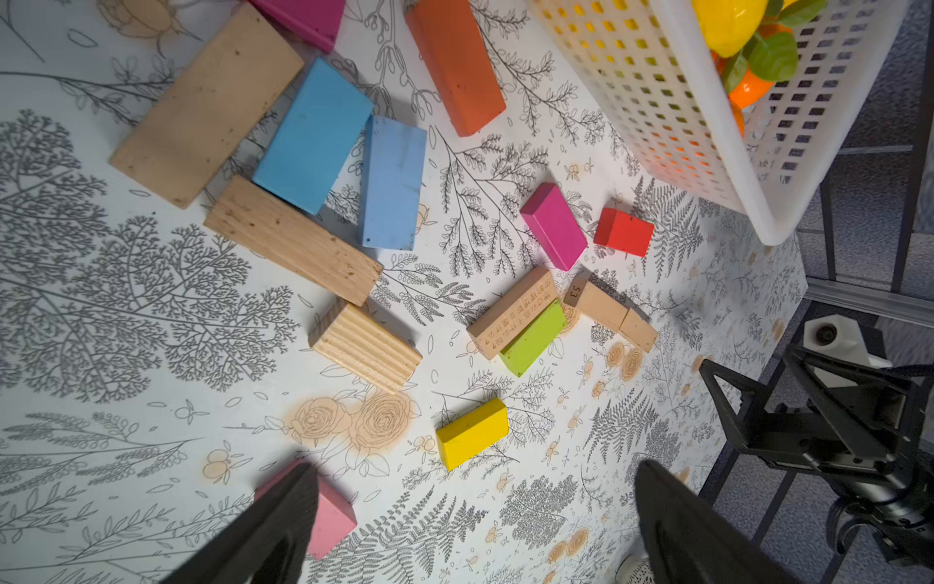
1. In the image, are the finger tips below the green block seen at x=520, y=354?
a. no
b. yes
b. yes
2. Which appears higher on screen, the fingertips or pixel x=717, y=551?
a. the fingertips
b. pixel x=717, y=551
a. the fingertips
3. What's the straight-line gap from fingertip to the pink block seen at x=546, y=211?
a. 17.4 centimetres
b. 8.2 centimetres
a. 17.4 centimetres
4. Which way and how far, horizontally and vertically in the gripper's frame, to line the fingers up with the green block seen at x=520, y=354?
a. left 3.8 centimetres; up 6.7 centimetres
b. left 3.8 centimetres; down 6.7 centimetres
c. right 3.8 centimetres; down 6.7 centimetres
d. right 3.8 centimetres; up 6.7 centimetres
c. right 3.8 centimetres; down 6.7 centimetres
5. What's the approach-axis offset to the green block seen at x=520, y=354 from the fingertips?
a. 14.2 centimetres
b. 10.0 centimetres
a. 14.2 centimetres
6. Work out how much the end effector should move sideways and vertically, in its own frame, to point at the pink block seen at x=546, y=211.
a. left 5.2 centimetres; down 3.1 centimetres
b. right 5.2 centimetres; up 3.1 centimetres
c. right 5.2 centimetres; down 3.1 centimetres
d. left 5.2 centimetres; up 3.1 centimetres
b. right 5.2 centimetres; up 3.1 centimetres
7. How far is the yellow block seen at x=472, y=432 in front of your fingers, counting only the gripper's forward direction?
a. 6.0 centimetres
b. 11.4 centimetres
b. 11.4 centimetres
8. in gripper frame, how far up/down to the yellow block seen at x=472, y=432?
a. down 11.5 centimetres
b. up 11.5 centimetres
a. down 11.5 centimetres
